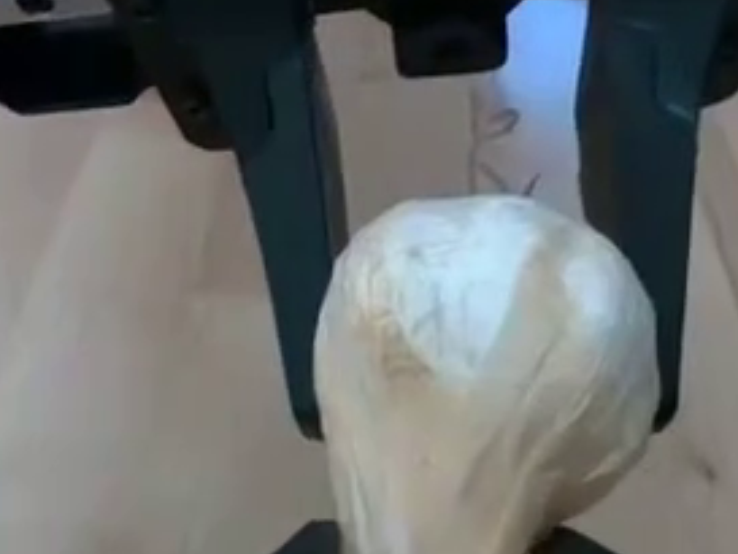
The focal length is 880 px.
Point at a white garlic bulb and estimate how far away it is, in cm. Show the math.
Location: (490, 376)
Edge pixels: (332, 479), (644, 442)
Size in the image = sqrt((644 - 332)^2 + (479 - 442)^2) = 314 px
True size: about 3.8 cm
Depth = focal length * true size / size in the image = 880 * 3.8 / 314 = 10.6 cm
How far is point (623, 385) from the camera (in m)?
0.101
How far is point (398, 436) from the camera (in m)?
0.102
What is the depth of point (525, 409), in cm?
9.8
